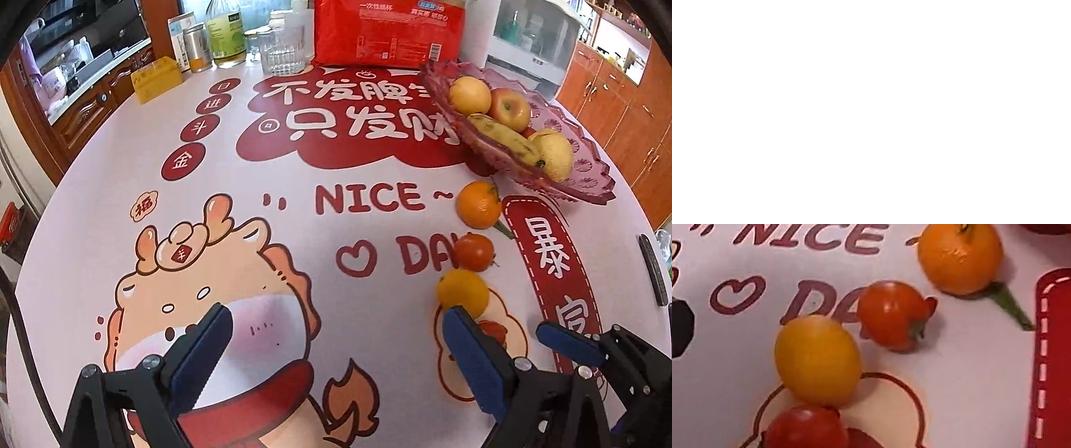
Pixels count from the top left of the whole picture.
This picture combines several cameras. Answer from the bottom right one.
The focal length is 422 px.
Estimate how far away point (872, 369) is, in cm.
17.5
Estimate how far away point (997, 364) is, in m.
0.167
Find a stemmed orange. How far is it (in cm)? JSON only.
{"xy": [960, 253], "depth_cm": 16.9}
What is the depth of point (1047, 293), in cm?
18.7
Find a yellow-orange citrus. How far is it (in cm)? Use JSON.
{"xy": [817, 361], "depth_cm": 15.1}
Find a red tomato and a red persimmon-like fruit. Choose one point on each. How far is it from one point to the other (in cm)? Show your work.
Red tomato: pixel (806, 443), depth ≈ 13.4 cm
Red persimmon-like fruit: pixel (895, 314), depth ≈ 16.3 cm
Offset in the image plane ≈ 5.6 cm
Depth offset = 16.3 − 13.4 = 2.9 cm
Total distance = √(offset in the image plane² + depth offset²) = √(5.6² + 2.9²) = 6.3 cm
